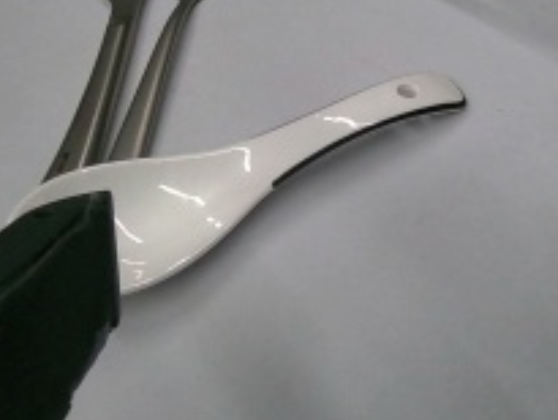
Please tell me the depth of the white ceramic soup spoon at x=230, y=175 as seen from the camera.
Maybe 16.4 centimetres.
Length of the straight line joining the white ceramic soup spoon at x=230, y=175 and the spot at pixel x=477, y=323?
Approximately 7.5 centimetres.
Report the depth value at the spot at pixel x=396, y=170.
The depth is 17.0 centimetres.
Work out how far the spot at pixel x=197, y=110 is from the camera's viewpoint.
Somewhere near 20.2 centimetres.
